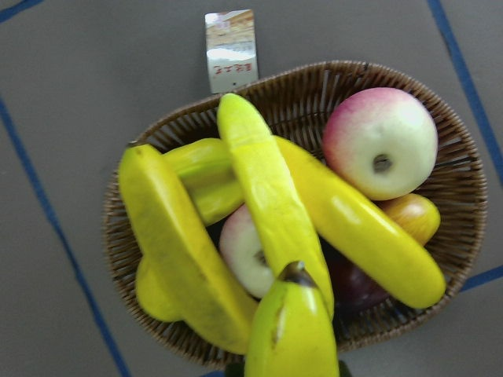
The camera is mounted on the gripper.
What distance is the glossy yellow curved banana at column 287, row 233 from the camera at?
I'd estimate 22 cm.

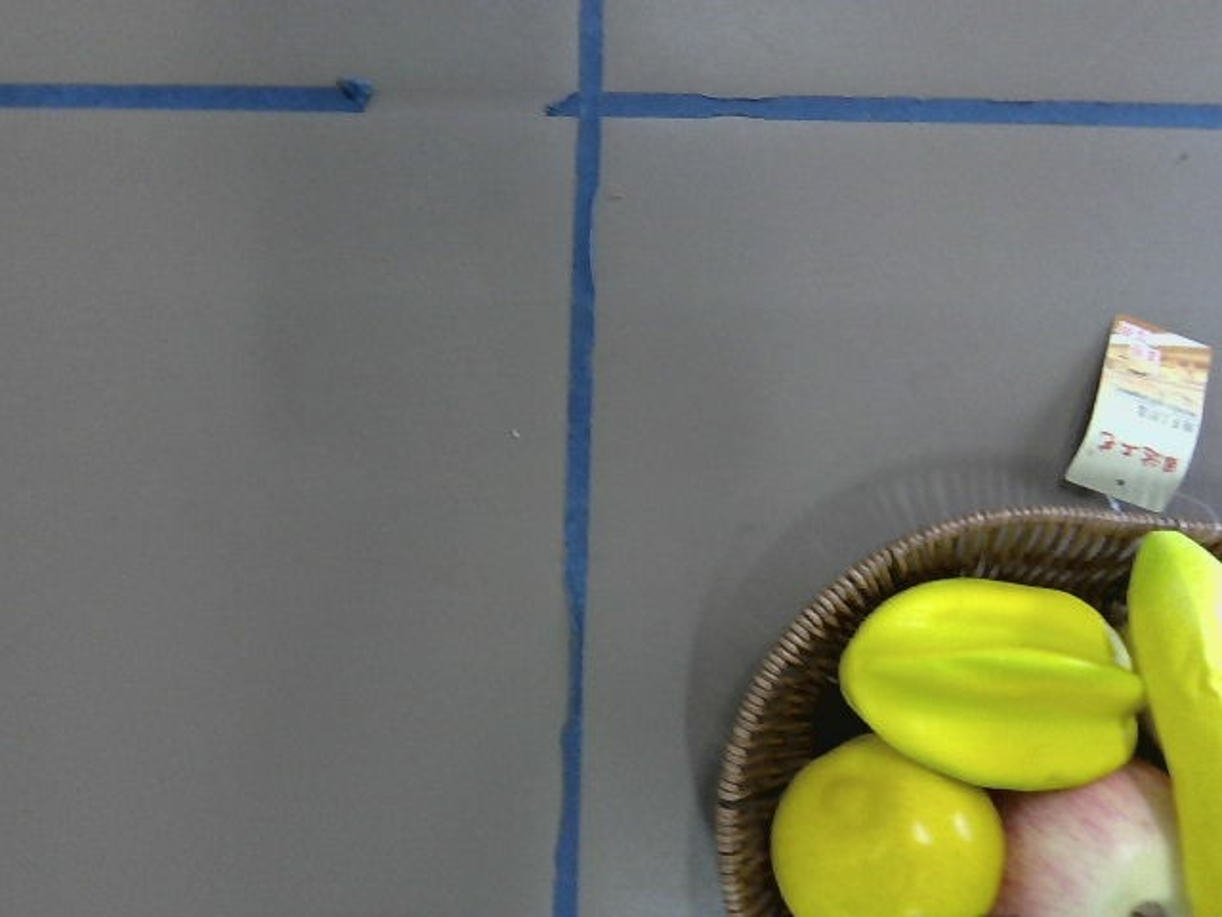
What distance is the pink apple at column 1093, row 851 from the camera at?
I'd estimate 28 cm.

